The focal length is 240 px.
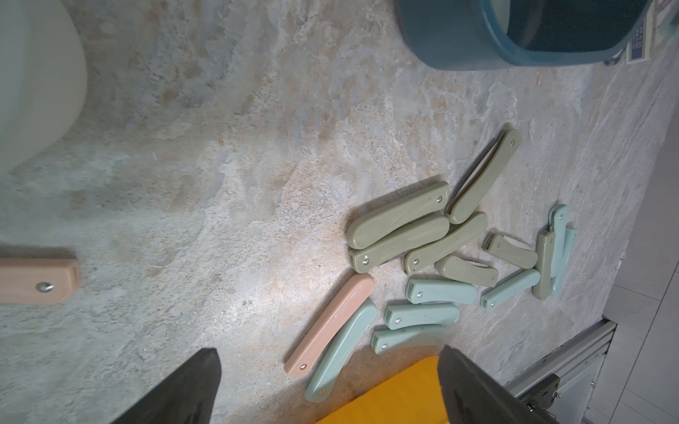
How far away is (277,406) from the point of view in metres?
0.203

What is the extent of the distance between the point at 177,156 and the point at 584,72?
0.375m

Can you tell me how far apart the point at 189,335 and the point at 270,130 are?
0.135 metres

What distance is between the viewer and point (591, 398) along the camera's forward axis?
0.559m

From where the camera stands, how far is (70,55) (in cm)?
9.5

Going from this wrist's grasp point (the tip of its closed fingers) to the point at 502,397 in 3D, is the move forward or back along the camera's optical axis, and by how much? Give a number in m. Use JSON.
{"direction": "back", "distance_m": 0.031}

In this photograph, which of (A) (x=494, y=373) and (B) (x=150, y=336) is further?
(A) (x=494, y=373)

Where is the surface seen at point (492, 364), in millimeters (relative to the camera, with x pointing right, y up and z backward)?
(232, -192, -341)

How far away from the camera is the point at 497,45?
0.113 m

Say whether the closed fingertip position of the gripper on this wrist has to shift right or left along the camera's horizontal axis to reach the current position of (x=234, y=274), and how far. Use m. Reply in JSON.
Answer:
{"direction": "left", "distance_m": 0.064}

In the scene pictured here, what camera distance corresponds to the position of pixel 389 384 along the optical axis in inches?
9.38

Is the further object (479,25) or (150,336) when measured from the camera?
(150,336)

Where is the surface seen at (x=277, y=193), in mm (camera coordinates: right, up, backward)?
(-35, 17, -155)

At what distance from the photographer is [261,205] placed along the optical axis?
0.502 feet

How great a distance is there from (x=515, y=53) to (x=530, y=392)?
20.17 inches

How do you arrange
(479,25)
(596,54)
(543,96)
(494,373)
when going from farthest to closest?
(494,373)
(543,96)
(596,54)
(479,25)

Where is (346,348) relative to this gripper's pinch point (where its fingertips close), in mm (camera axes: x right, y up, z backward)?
(13, -51, -109)

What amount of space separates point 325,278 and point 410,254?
0.260 feet

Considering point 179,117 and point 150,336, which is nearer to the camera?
point 179,117

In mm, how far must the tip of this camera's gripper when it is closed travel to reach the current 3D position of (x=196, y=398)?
48

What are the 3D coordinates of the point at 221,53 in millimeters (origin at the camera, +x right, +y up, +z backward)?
(-55, 80, -121)

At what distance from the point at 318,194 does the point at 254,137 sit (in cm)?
5.3

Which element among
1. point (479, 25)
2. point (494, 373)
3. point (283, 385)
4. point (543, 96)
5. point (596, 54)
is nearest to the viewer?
point (479, 25)

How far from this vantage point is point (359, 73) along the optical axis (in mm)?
150

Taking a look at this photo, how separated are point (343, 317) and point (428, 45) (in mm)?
187

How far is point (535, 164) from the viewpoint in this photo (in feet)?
0.826

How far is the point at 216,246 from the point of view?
5.87 inches
